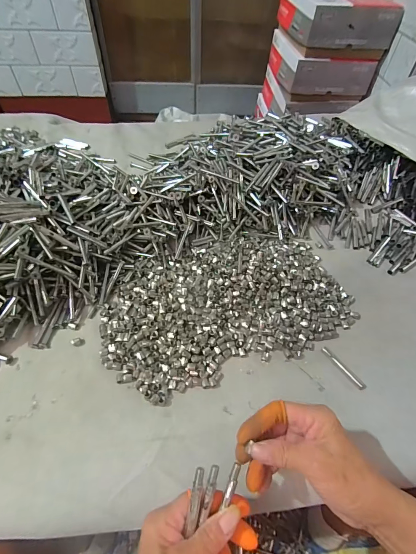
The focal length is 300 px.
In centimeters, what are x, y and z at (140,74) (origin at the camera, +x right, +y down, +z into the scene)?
(-32.7, -98.8, 142.1)

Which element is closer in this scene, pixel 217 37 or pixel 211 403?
pixel 211 403

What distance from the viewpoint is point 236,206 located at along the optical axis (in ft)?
1.809

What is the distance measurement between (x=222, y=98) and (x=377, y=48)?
753 mm

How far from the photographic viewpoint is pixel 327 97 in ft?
3.533

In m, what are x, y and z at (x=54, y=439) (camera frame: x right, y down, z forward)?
(-0.180, 0.190, 0.368)

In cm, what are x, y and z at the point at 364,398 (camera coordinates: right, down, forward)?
(20.1, 15.5, 39.7)

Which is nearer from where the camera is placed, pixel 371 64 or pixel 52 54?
pixel 371 64

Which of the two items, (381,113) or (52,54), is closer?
(381,113)

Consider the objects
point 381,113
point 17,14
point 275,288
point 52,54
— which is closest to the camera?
point 275,288

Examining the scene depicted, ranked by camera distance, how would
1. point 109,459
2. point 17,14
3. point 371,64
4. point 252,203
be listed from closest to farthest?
point 109,459 → point 252,203 → point 371,64 → point 17,14

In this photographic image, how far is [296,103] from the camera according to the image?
109.1 centimetres

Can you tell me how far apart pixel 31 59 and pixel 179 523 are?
168.1 centimetres

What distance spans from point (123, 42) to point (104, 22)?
0.100 m

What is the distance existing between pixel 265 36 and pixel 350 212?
1.271 metres

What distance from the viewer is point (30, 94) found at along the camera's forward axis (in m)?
1.368

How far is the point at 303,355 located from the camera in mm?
429

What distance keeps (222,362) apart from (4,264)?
1.099 ft

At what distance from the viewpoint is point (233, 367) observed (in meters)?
0.421

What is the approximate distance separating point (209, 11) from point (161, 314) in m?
1.460

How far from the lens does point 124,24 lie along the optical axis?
1.253 metres

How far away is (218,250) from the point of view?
543mm

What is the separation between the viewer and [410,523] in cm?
24.8
